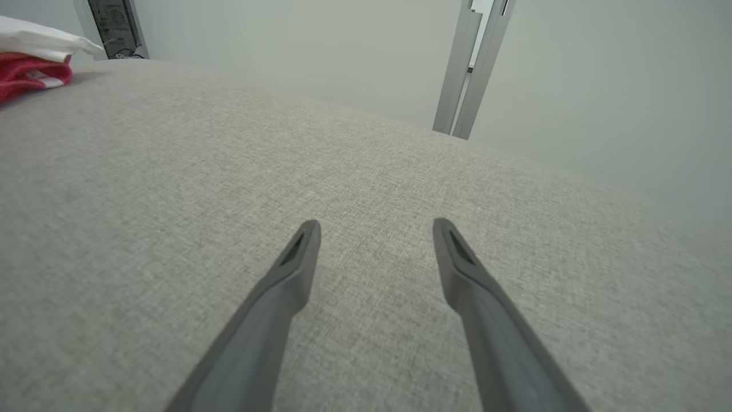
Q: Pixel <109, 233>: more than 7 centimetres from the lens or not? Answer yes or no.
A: Yes
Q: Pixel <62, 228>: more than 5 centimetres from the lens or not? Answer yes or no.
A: Yes
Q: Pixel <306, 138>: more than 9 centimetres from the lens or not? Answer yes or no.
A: Yes
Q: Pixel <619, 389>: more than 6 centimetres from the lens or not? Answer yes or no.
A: Yes
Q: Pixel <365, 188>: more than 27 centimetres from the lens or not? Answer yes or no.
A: No
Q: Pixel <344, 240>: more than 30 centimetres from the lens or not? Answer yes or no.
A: No
